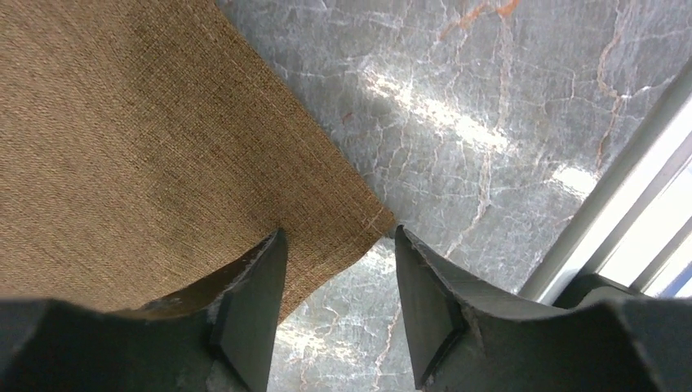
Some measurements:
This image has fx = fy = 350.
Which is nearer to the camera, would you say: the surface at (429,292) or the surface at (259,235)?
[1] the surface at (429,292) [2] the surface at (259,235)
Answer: [1] the surface at (429,292)
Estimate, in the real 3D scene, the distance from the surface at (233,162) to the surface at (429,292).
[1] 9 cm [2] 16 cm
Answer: [1] 9 cm
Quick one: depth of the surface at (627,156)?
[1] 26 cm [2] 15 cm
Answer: [2] 15 cm
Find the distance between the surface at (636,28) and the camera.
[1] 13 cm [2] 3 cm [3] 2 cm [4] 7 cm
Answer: [1] 13 cm
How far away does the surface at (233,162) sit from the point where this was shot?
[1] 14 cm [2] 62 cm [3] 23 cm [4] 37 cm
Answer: [1] 14 cm
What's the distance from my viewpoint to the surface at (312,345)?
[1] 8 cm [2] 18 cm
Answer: [2] 18 cm
